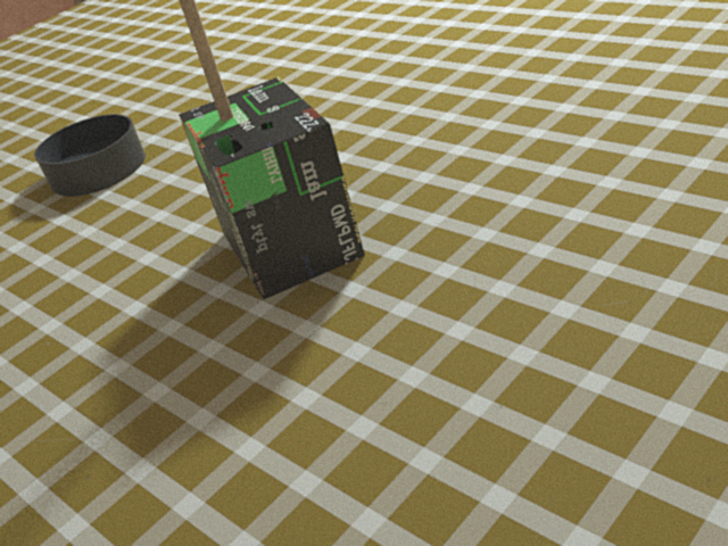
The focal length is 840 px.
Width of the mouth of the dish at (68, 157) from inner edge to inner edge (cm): 6
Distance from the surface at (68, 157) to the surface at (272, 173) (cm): 26
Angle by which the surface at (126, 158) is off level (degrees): 89
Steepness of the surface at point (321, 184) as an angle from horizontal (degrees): 90
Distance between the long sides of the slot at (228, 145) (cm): 1
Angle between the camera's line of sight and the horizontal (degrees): 35
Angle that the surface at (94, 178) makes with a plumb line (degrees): 1
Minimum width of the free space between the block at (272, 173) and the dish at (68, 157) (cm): 12
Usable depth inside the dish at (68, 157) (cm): 2
